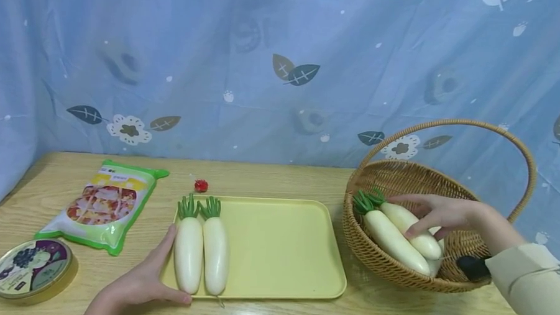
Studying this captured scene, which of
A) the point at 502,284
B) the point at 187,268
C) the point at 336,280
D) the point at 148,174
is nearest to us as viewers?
the point at 502,284

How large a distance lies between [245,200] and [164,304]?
0.248 meters

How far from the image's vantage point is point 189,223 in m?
0.501

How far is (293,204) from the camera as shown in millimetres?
609

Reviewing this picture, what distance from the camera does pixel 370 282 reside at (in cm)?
50.8

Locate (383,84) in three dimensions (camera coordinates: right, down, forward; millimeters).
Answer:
(204, -160, 582)

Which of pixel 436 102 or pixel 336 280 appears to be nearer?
pixel 336 280

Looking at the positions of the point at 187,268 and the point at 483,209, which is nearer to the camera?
the point at 483,209

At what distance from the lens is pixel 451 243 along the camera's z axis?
0.549 m

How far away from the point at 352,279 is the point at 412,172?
273 mm

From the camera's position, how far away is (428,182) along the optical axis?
608mm

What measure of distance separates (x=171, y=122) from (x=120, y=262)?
31.0 centimetres

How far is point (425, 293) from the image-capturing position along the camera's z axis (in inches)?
19.84

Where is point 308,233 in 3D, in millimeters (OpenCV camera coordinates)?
(54, 162, 553)

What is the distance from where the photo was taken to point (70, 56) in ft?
1.638

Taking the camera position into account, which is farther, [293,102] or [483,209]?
[293,102]

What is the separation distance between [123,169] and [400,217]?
53.5 centimetres

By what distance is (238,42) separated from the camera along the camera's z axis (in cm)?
50.3

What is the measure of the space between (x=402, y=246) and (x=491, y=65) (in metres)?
0.429

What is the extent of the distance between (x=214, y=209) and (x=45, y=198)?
33.2cm

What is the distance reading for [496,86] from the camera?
60.5 cm

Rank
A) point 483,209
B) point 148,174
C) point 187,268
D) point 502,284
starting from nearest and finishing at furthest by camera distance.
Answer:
point 502,284 → point 483,209 → point 187,268 → point 148,174

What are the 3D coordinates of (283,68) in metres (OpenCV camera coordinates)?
(0.005, -0.179, 0.530)
